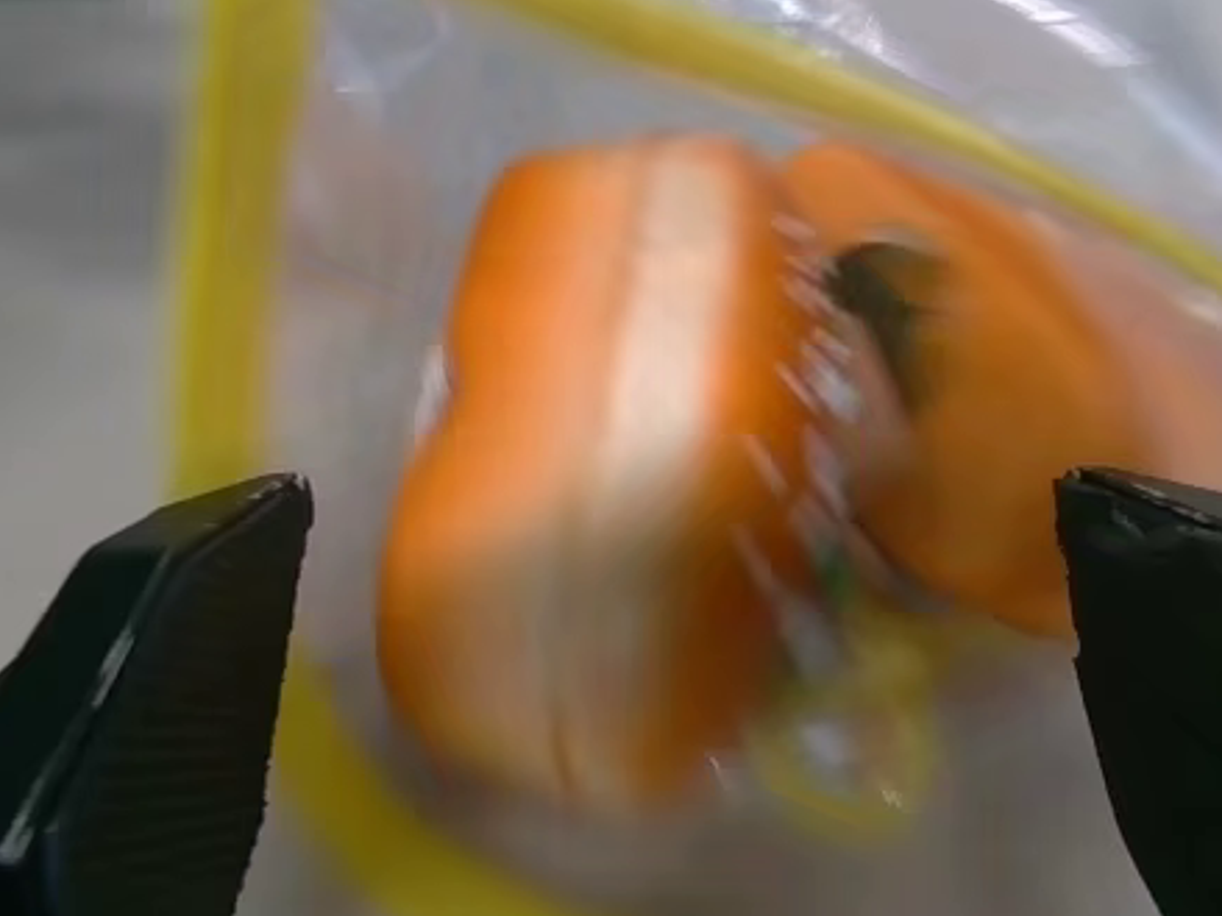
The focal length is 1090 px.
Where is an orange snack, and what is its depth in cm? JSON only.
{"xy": [622, 502], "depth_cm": 9.5}
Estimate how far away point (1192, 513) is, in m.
0.079
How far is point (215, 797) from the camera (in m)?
0.074
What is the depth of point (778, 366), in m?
0.103
